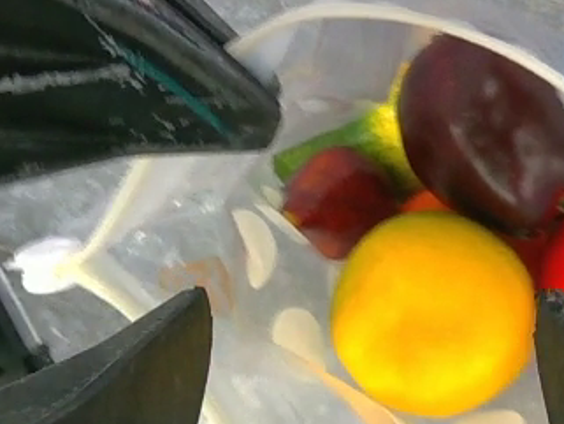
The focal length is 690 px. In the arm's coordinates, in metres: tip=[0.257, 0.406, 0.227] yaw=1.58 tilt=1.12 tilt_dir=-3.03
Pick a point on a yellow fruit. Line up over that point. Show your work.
Yellow fruit: pixel (433, 312)
Going straight down, the gripper lands at: (431, 327)
Gap right in the image ≈ 0.000 m
Gap up in the image ≈ 0.005 m
Image right, in the arm's axes = (cos(yaw), sin(yaw)) = (cos(1.58), sin(1.58)) = (-0.009, 1.000)
Image up, in the arm's axes = (-sin(yaw), cos(yaw)) = (-1.000, -0.009)
Move = gap right · image right + gap up · image up = 0.000 · (-0.009, 1.000) + 0.005 · (-1.000, -0.009) = (-0.005, 0.000) m
Target = tip + move = (0.257, 0.406) + (-0.005, 0.000) = (0.252, 0.406) m
Distance to move = √((-0.005)² + 0.000²) = 0.005 m
Lined up before moving (within 0.02 m)? 0.005 < 0.02, so yes
